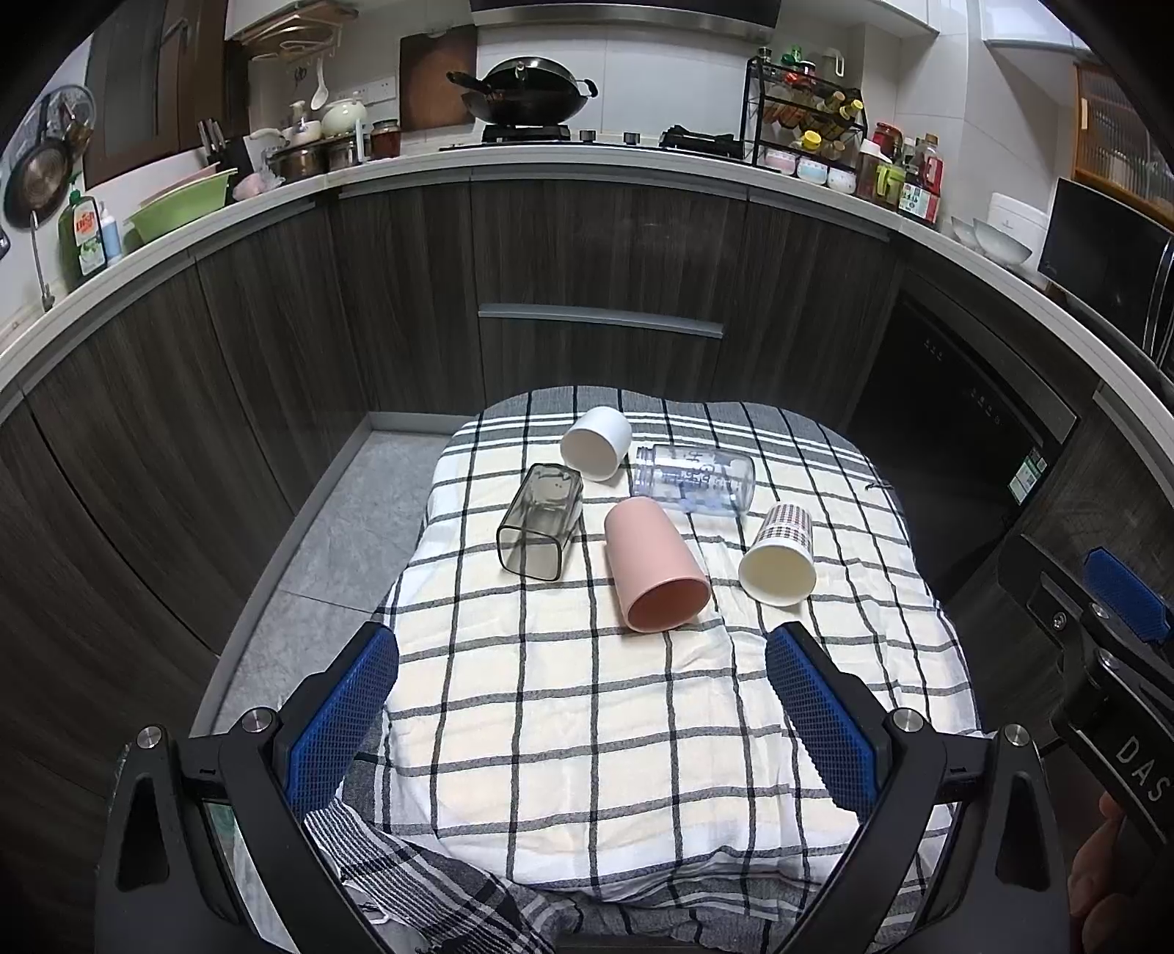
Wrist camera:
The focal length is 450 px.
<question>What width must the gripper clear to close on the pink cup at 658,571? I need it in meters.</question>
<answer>roughly 0.068m</answer>
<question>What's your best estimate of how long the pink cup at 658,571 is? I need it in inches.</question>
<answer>4.7in.</answer>
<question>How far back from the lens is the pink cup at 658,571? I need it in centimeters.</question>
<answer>Close to 33.9cm.</answer>
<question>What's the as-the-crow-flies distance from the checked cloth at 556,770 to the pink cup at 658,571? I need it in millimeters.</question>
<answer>They're about 170mm apart.</answer>
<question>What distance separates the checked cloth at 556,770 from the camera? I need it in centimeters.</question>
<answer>28.6cm, roughly.</answer>
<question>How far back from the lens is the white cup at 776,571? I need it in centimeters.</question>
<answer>It's roughly 37.8cm from the lens.</answer>
